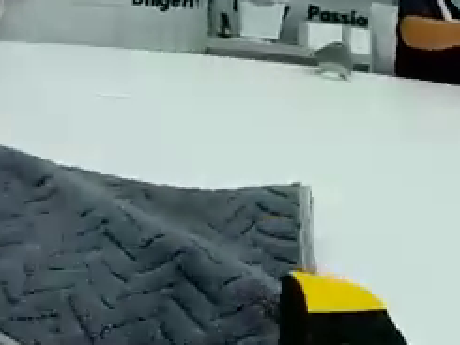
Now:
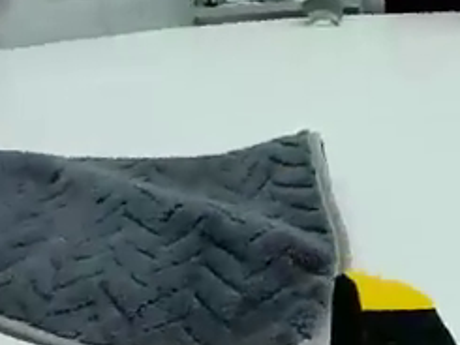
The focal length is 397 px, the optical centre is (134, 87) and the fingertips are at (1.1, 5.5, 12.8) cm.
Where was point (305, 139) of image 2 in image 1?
[296, 192]
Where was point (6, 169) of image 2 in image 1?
out of view
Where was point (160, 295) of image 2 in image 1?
[125, 321]
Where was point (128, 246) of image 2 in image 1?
[103, 266]
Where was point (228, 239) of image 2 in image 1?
[202, 276]
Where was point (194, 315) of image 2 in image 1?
out of view
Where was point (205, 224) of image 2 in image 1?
[182, 258]
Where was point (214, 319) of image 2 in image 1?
out of view
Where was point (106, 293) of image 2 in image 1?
[72, 308]
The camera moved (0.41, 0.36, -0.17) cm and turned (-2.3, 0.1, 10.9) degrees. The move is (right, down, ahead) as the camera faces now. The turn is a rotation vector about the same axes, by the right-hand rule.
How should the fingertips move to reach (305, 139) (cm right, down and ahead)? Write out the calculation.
Same point in image 1: (296, 192)
Lens distortion: too large to triangulate
Estimated depth ~ 24.3 cm
Right of the camera ~ 11.3 cm
Down from the camera ~ 3.4 cm
From the fingertips = (right, down, depth) - fingertips = (11.3, 3.4, 24.3) - (1.1, 5.5, 12.8) = (10.2, -2.1, 11.5) cm
Between the fingers? no
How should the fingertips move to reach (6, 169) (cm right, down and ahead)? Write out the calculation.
Same point in image 1: out of view, so can't triangulate
Estimated depth ~ 32.1 cm
Right of the camera ~ -10.9 cm
Down from the camera ~ 7.0 cm
From the fingertips = (right, down, depth) - fingertips = (-10.9, 7.0, 32.1) - (1.1, 5.5, 12.8) = (-12.0, 1.5, 19.3) cm
Between the fingers? no
